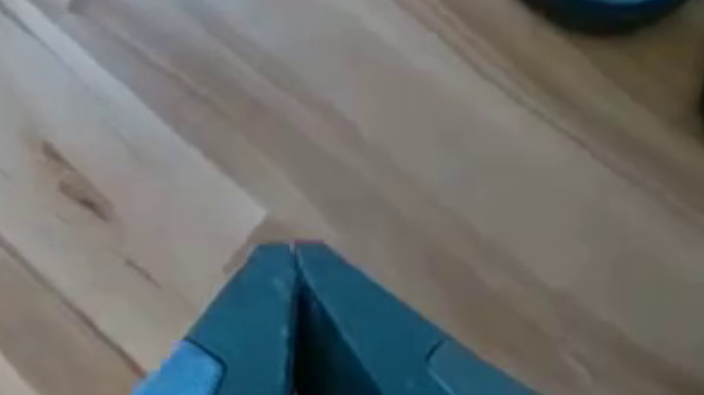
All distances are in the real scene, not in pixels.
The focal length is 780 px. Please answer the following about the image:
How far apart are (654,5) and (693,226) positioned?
8.6 centimetres

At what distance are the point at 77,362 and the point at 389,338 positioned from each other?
302mm

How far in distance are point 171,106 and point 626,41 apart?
0.194 m

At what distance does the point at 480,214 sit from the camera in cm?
32.9

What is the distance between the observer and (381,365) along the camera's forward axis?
7.2cm

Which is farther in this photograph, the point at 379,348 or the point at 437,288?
the point at 437,288

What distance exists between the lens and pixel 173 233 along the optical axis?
344 mm

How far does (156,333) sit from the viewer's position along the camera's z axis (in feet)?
1.117

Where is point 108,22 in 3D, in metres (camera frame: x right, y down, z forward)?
(-0.118, -0.085, 0.358)

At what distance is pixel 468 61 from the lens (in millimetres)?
335

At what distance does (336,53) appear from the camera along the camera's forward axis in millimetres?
342

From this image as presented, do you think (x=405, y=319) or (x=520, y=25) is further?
(x=520, y=25)

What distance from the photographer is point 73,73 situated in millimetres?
358

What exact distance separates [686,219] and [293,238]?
0.152 metres

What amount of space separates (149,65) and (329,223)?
0.113 metres

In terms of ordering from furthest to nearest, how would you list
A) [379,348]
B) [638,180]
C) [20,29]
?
[20,29]
[638,180]
[379,348]

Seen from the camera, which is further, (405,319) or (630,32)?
(630,32)

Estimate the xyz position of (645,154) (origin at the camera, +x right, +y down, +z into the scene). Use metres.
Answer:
(0.112, -0.018, 0.324)

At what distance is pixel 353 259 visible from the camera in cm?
33.4

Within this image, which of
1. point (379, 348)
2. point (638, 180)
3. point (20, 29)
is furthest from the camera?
point (20, 29)

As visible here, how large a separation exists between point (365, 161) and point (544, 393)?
11.4cm

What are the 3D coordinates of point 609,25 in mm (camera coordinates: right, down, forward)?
(100, -69, 324)

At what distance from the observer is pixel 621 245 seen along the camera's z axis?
322mm
